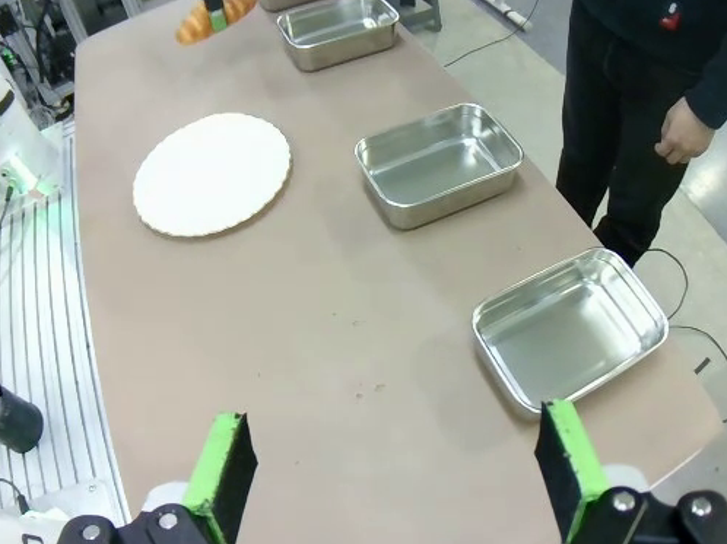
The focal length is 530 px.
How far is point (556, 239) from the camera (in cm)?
59.2
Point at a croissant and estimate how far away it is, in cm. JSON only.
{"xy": [196, 29], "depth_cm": 73.4}
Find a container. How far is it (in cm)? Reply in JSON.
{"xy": [568, 328], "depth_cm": 53.1}
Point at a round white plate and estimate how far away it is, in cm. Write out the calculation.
Position in the image: (218, 169)
Opposite edges: (137, 212), (284, 139)
Apparent size = √((284 − 137)² + (212 − 139)²) = 164 px
Real size ≈ 22.0 cm
Depth = focal length × real size ÷ apparent size = 530 × 22.0 ÷ 164 = 71.1 cm
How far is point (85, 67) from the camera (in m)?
0.901
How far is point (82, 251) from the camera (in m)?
0.640
